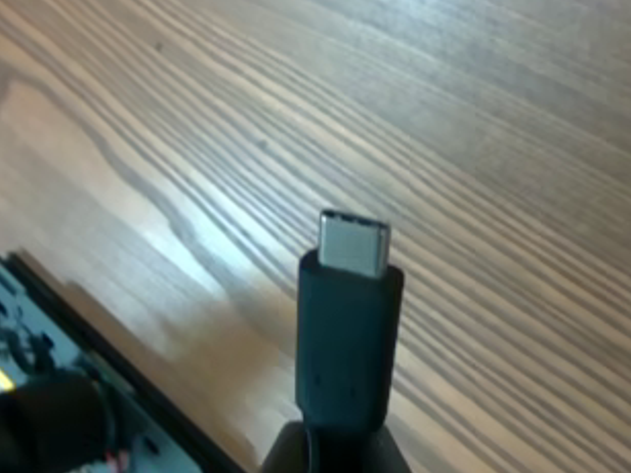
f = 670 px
What depth would a depth sensor at the camera report for point x=597, y=369, in centimeters? Reply in plain English.

Around 30.0 cm.

ok so point x=623, y=465 and point x=89, y=17, which one is further away from the camera in this shot
Reply in plain English.

Probably point x=89, y=17.

Of the two, point x=107, y=338 and point x=435, y=164, which one is farther back? Reply in plain English.

point x=107, y=338

how far away is point x=80, y=111 from the camera in this shot
(in centimeters) Reply in plain English.

It's about 47.1 cm away.

What depth would a depth sensor at the camera report for point x=195, y=33, in centimeters? Reply in plain English.

About 40.8 cm.

How far is point x=597, y=369 from point x=107, y=338, in centimeters? Reply in plain English.

I get 32.4 cm.

How far is point x=195, y=33 located from point x=80, y=111, in centimeters? Reply in plain English.

Looks like 11.7 cm.

